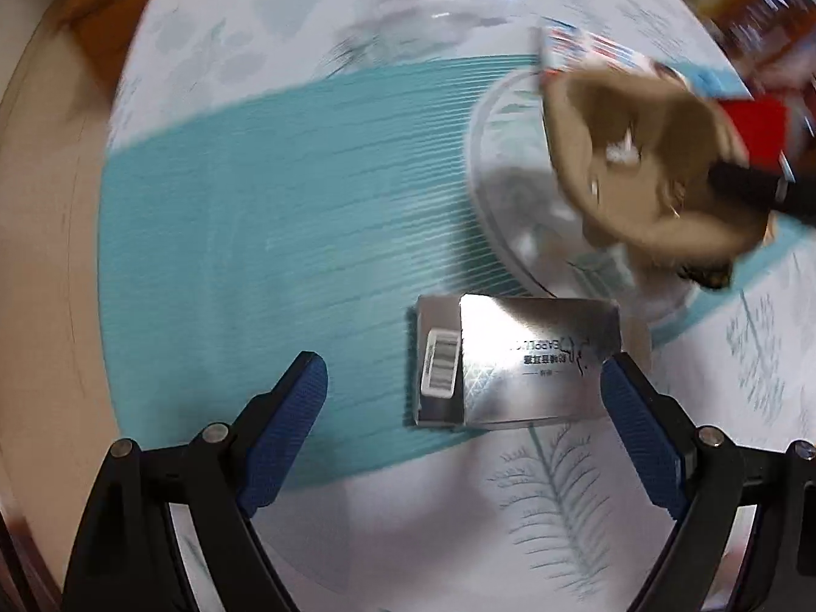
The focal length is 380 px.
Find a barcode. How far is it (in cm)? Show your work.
Position in the image: (442, 363)
Opposite edges: (436, 396), (444, 330)
Span in pixels = √((444 − 436)² + (396 − 330)²) = 66 px
True span ≈ 3.0 cm
Distance = focal length × true span ÷ span in pixels = 380 × 3.0 ÷ 66 = 17.3 cm
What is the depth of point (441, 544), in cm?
14.4
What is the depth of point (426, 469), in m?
0.155
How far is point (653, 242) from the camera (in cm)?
12.2
